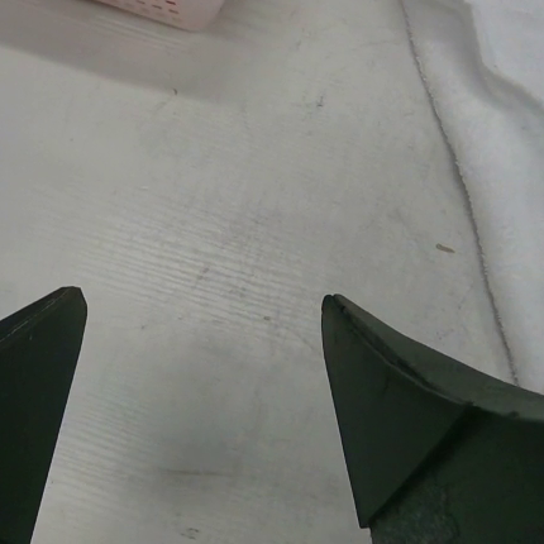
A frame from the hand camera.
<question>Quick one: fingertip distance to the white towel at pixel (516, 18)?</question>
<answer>13.5 in</answer>
